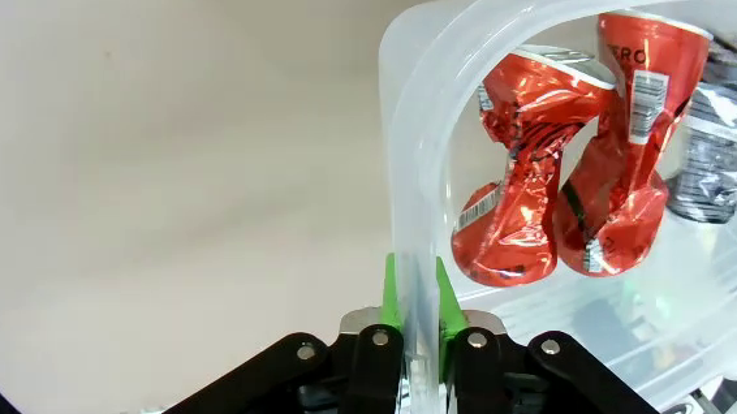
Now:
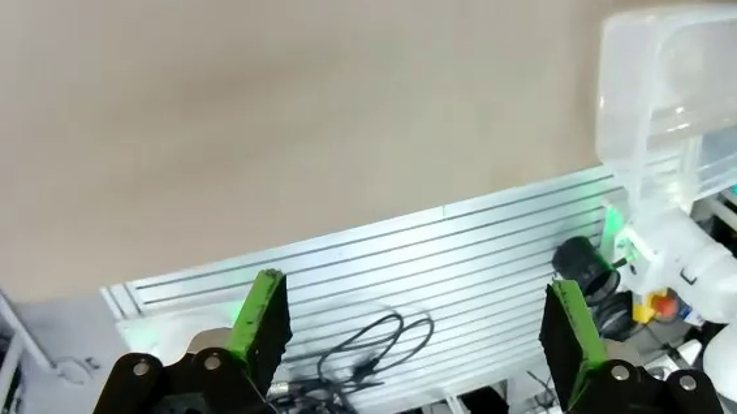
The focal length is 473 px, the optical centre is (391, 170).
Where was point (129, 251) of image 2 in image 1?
[138, 387]
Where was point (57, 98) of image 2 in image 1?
[39, 262]
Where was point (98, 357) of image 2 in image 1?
hidden
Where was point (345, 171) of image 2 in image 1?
[346, 310]
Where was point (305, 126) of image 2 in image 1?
[298, 277]
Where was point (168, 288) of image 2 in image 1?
hidden
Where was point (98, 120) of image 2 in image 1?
[83, 282]
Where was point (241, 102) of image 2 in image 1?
[227, 261]
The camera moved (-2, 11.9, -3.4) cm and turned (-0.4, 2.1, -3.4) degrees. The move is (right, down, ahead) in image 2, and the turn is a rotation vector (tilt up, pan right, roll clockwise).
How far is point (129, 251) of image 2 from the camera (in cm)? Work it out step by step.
Match in image 1: (138, 387)
Lens distortion: too large to triangulate
Depth ≈ 42.1 cm
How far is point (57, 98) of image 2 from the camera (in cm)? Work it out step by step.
Match in image 1: (39, 262)
Lens distortion: too large to triangulate
Depth ≈ 33.4 cm
